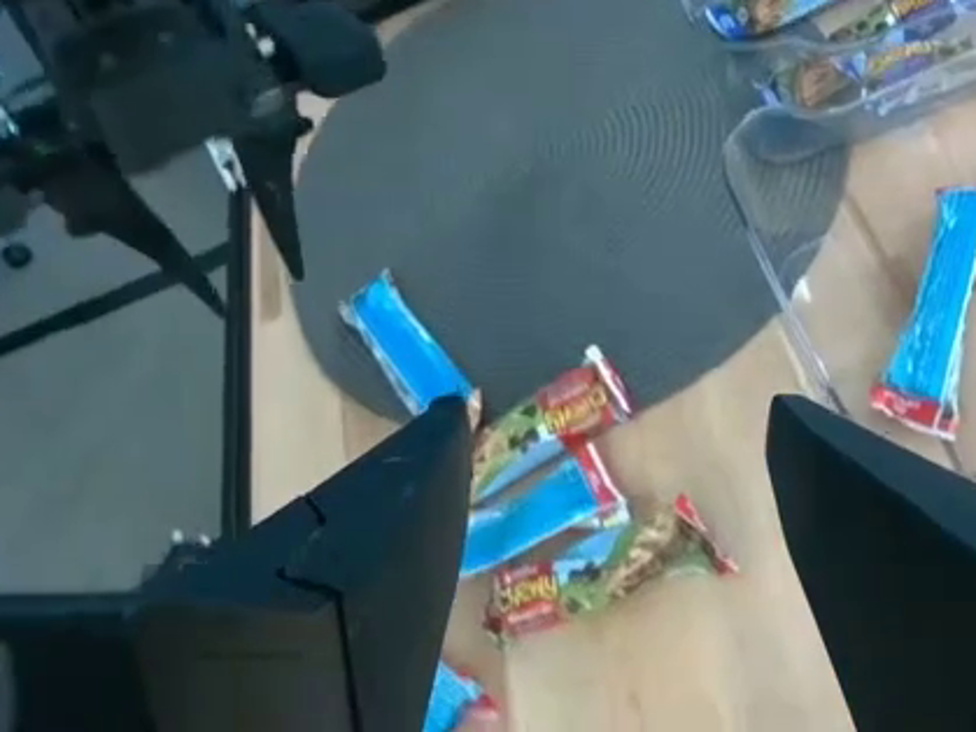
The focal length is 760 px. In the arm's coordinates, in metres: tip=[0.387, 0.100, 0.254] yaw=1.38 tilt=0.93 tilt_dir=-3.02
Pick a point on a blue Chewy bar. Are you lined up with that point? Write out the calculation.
Blue Chewy bar: at (425, 378)
Going straight down, the gripper lands at: (817, 628)
Offset right in the image ≈ -0.187 m
Offset up in the image ≈ 0.131 m
Image right, in the arm's axes = (cos(yaw), sin(yaw)) = (cos(1.38), sin(1.38)) = (0.190, 0.982)
Image up, in the arm's axes = (-sin(yaw), cos(yaw)) = (-0.982, 0.190)
Move = offset right * image right + offset up * image up = -0.187 * (0.190, 0.982) + 0.131 * (-0.982, 0.190) = (-0.164, -0.159) m
Target = tip + move = (0.387, 0.100) + (-0.164, -0.159) = (0.223, -0.059) m
Distance to move = sqrt((-0.164)^2 + (-0.159)^2) = 0.228 m
Lined up (within 0.02 m)? 0.228 >= 0.02, so no
